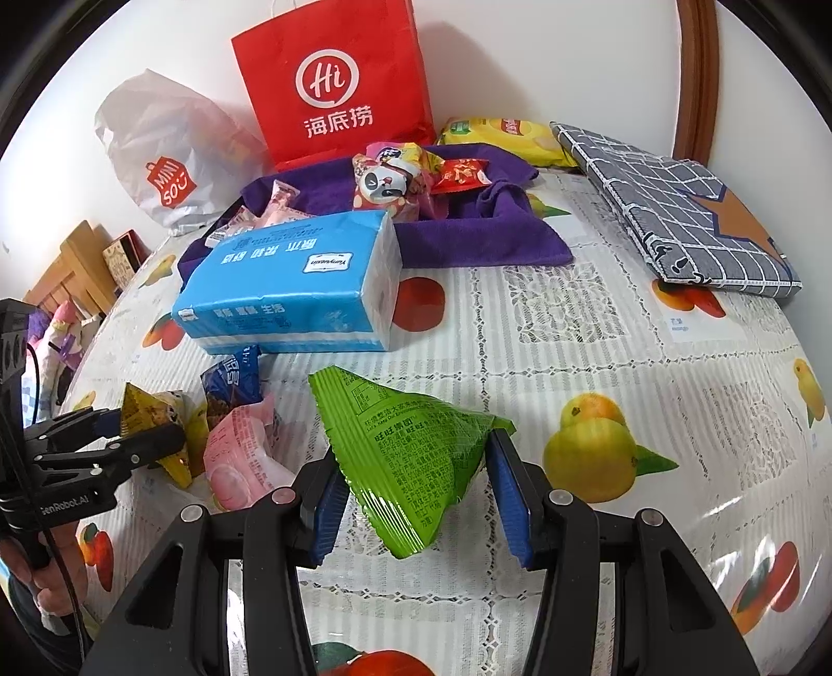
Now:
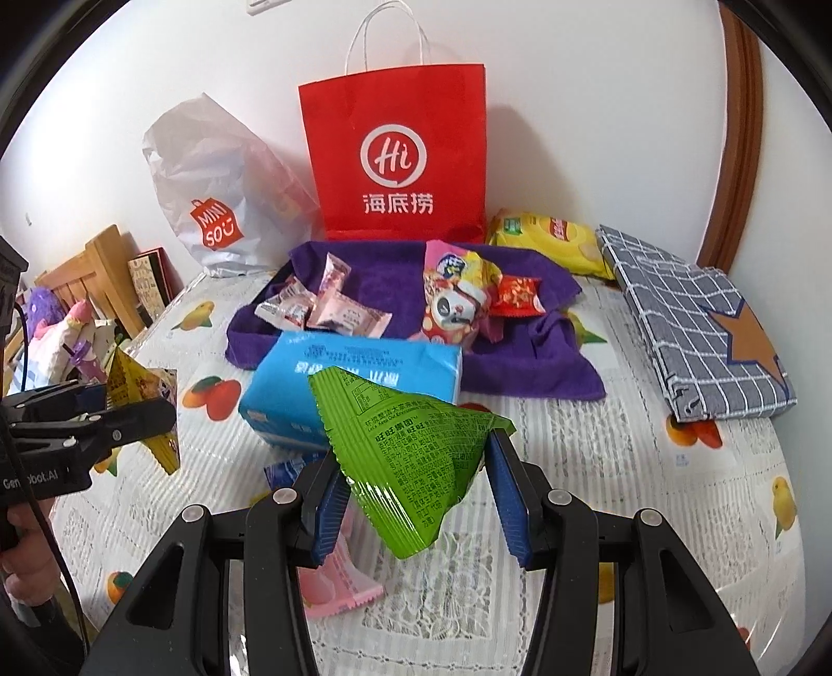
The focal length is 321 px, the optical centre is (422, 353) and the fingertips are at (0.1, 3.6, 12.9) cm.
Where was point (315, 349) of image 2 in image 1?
[243, 242]
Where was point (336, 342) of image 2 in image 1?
[263, 232]
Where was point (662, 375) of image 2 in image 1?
[639, 238]
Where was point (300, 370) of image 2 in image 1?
[226, 261]
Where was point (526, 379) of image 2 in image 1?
[474, 245]
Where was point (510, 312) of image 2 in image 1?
[453, 188]
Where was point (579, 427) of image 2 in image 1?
[545, 290]
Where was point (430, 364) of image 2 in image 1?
[351, 226]
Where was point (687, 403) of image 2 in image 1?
[673, 262]
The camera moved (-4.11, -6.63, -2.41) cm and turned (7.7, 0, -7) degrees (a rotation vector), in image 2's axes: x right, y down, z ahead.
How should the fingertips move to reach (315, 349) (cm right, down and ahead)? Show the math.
In image 1: (243, 242)
Lens distortion: too large to triangulate
Depth by eye ≈ 23.2 cm
Right of the camera ≈ -8.0 cm
Down from the camera ≈ -0.4 cm
From the fingertips = (right, down, depth) - fingertips = (-8.0, -0.4, 23.2) - (0.1, 3.6, 12.9) = (-8.1, -4.0, 10.3) cm
Is that point where the fingertips would close? no
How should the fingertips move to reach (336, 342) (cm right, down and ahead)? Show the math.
In image 1: (263, 232)
Lens distortion: too large to triangulate
Depth by eye ≈ 23.7 cm
Right of the camera ≈ -6.5 cm
Down from the camera ≈ -0.9 cm
From the fingertips = (right, down, depth) - fingertips = (-6.5, -0.9, 23.7) - (0.1, 3.6, 12.9) = (-6.6, -4.5, 10.8) cm
Is that point where the fingertips would close? no
